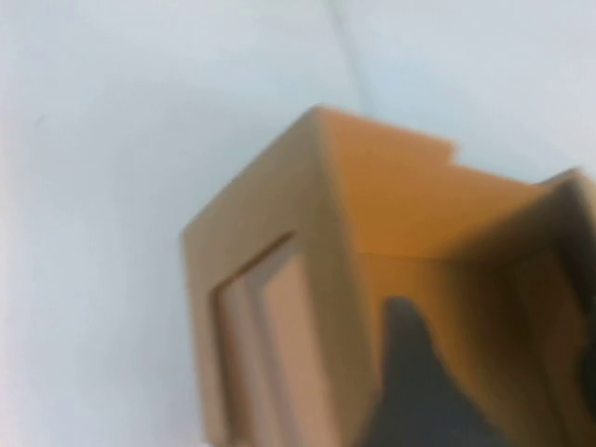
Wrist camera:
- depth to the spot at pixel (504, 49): 65.4 centimetres
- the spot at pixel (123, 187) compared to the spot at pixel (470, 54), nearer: The spot at pixel (123, 187)
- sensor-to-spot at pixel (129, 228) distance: 42.9 centimetres
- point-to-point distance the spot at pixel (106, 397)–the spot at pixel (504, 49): 56.0 centimetres
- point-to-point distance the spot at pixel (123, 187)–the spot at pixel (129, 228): 3.4 centimetres
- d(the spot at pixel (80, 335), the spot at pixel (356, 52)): 39.6 centimetres
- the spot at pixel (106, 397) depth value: 38.2 centimetres
